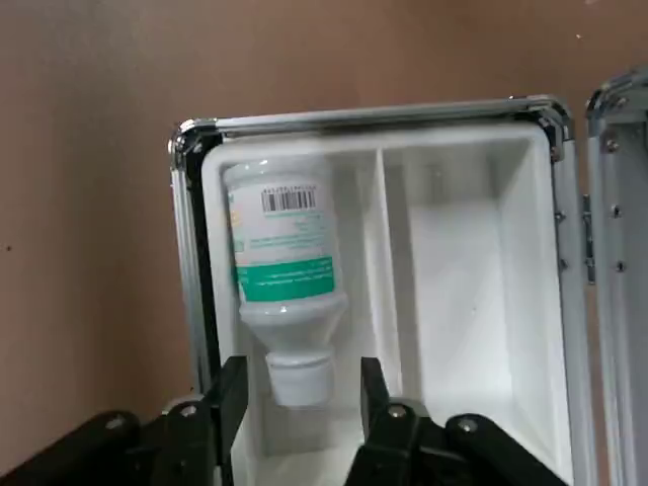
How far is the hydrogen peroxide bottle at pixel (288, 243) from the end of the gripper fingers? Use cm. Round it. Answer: Estimated at 5 centimeters.
